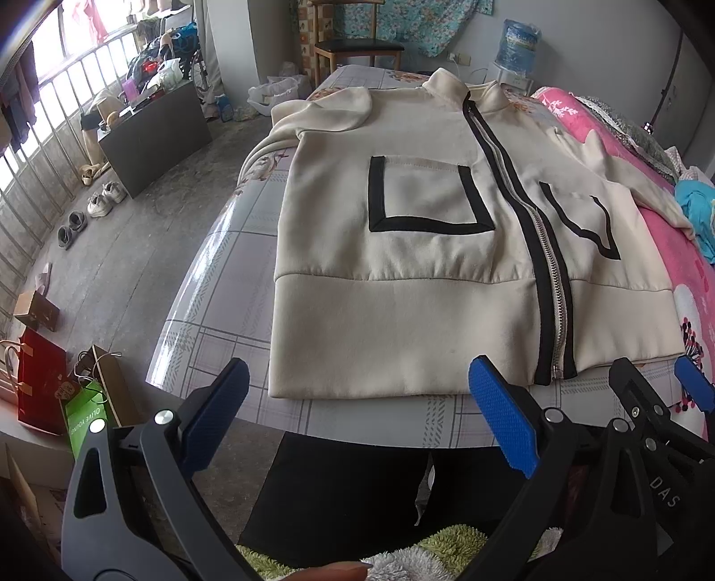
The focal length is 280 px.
Query: Please determine how far apart the cream zip-up jacket seen at (402, 277) and the surface at (395, 491) are. (in inches)
Result: roughly 7.6 in
Query: What's the straight distance from the surface at (363, 337) over to the table seen at (233, 277)? (in inches)
Result: About 4.8 in, straight-line.
Query: The surface at (299, 107) and the table seen at (233, 277): which one is nearer to the camera?
Result: That's the table seen at (233, 277).
Query: What depth does the camera see the cream zip-up jacket seen at (402, 277) at? (in inches)
Result: The camera is 8.4 in from the cream zip-up jacket seen at (402, 277).
Query: Checking: how far is the surface at (329, 424) from my camera right now? (in inches)
Result: Somewhere near 6.5 in.
